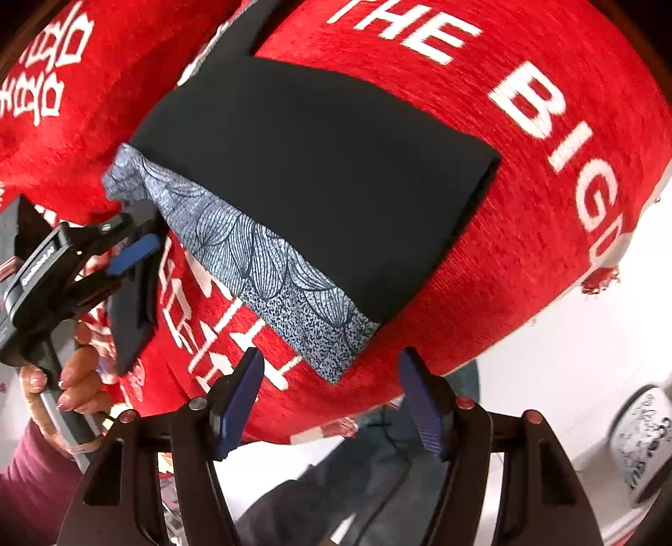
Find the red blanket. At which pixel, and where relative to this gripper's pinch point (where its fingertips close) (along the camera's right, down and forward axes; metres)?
(483,273), offset (0.068, -0.042, -0.027)

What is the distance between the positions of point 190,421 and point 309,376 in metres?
0.10

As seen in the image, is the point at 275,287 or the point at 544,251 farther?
the point at 275,287

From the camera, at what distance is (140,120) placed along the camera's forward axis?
0.948ft

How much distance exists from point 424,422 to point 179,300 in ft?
0.72

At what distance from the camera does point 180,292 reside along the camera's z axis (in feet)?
0.67

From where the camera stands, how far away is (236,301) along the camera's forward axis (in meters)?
0.17

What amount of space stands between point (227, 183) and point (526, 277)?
0.581 feet

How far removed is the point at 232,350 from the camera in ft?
0.59

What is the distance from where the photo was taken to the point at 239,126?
0.14 meters

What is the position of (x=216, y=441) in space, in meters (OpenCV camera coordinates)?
(-0.035, 0.047, 0.063)

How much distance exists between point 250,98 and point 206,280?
137mm

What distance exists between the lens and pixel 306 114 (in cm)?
11.9

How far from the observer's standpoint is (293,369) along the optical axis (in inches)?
6.20

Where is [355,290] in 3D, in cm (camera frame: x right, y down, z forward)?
(1.2, 0.2, 12.4)

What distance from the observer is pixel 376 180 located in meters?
0.11

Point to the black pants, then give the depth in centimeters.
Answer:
(311, 168), 12.3 centimeters

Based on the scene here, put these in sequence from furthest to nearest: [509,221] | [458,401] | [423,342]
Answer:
[423,342] > [509,221] > [458,401]
